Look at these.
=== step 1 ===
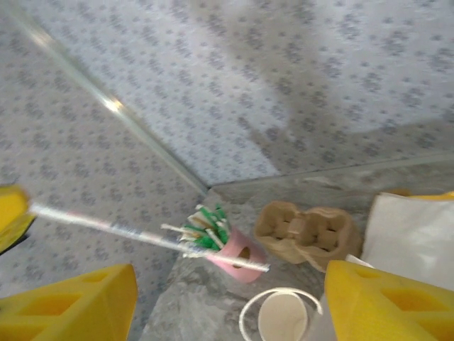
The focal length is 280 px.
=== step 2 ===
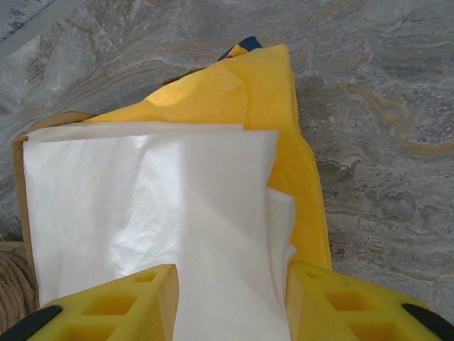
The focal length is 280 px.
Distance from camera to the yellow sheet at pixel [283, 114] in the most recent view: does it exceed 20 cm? nope
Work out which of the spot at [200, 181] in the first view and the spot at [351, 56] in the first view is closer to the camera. the spot at [351, 56] in the first view
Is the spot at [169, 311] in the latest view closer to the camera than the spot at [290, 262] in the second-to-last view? yep
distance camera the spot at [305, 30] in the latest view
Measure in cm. 16.6 cm
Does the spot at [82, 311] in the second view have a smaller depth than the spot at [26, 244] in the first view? yep
